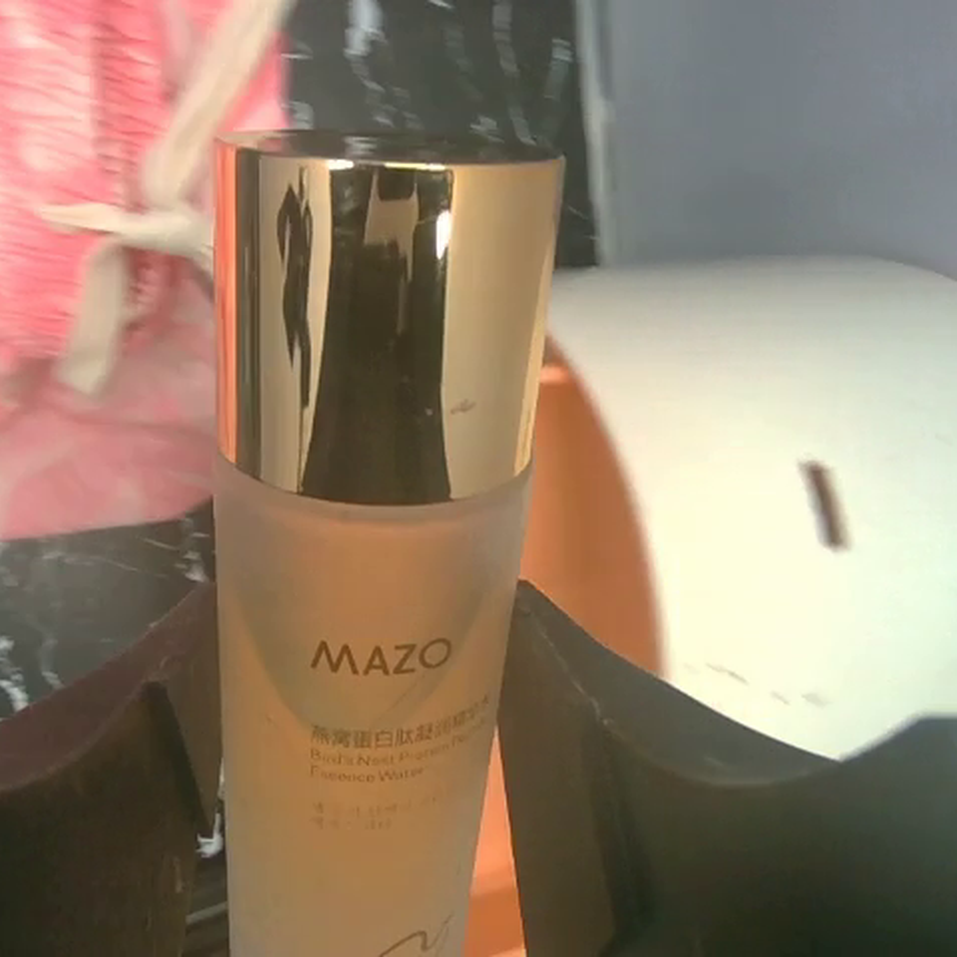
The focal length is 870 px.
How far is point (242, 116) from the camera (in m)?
0.228
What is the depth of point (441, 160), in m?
0.093
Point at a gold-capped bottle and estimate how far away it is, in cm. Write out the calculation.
Position in the image: (379, 599)
Edge pixels: (216, 538), (523, 538)
Size in pixels = 523 − 216 = 307 px
Physical size ≈ 4.1 cm
Depth = focal length × physical size / size in pixels = 870 × 4.1 / 307 = 11.6 cm
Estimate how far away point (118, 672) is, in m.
0.100
